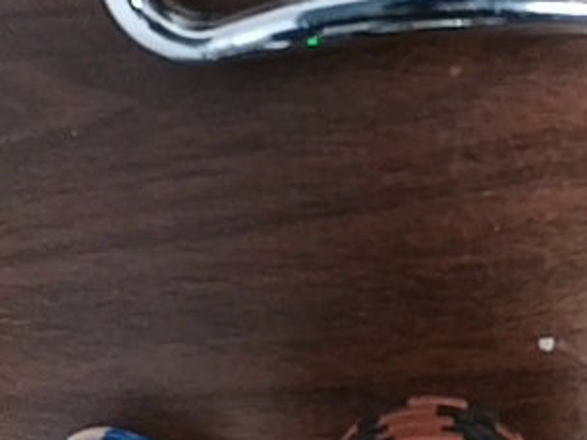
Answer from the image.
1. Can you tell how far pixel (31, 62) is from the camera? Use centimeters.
roughly 12.3 cm
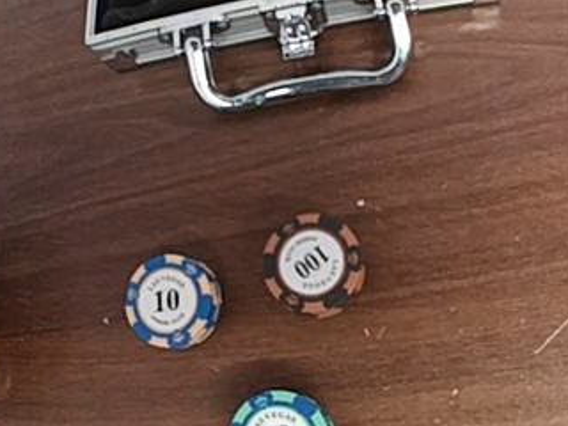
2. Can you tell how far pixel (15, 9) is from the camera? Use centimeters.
roughly 34.1 cm
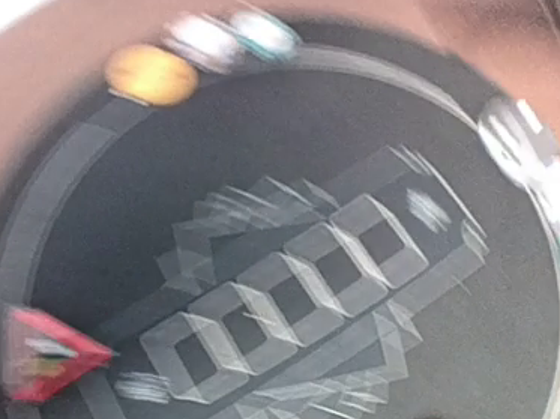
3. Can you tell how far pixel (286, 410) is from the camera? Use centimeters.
roughly 29.3 cm
